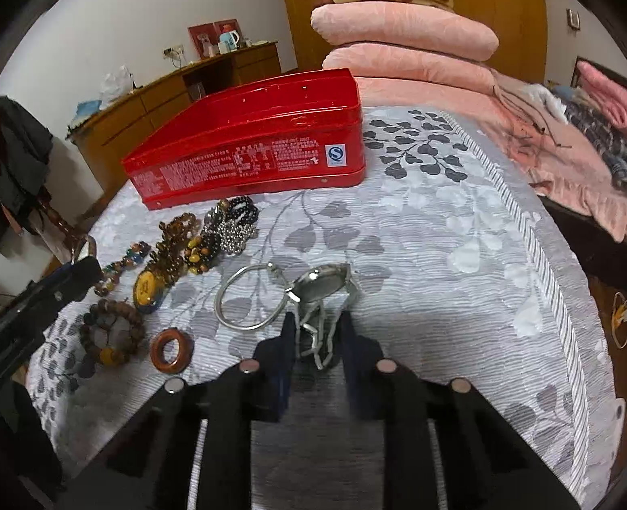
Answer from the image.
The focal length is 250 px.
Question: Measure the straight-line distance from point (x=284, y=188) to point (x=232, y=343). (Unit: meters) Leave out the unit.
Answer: 0.135

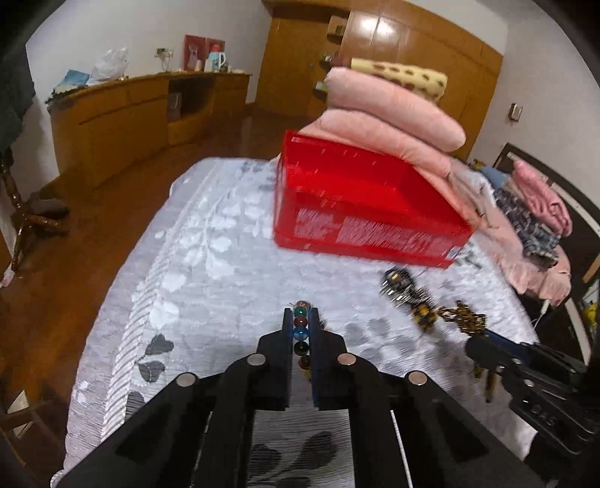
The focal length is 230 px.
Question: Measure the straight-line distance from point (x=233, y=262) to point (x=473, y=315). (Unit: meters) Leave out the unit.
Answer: 0.216

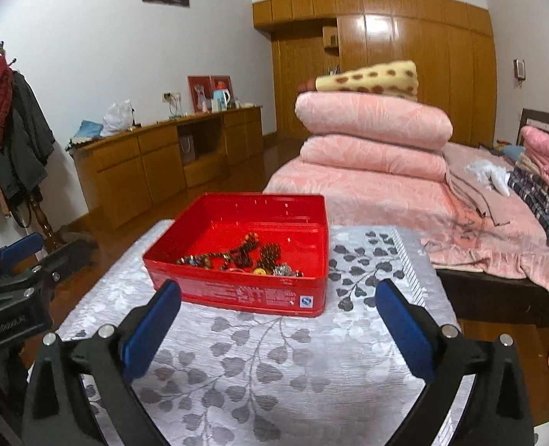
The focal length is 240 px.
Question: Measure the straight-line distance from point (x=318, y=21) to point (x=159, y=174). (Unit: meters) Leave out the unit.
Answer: 3.065

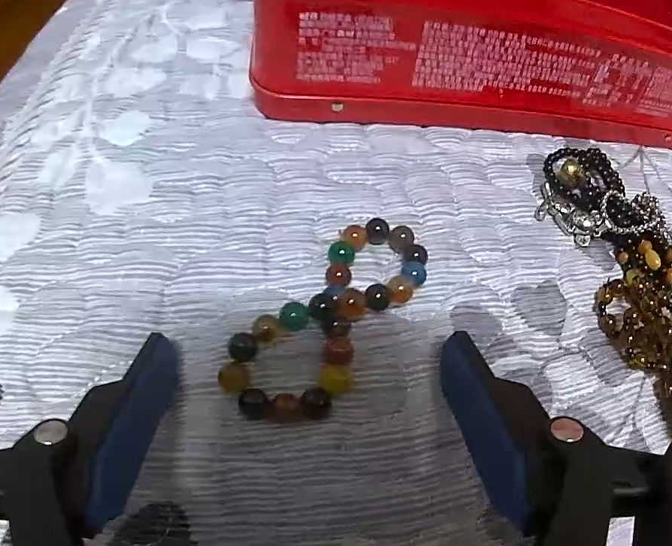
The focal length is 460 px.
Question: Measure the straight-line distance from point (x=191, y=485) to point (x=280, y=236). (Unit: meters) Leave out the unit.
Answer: 0.080

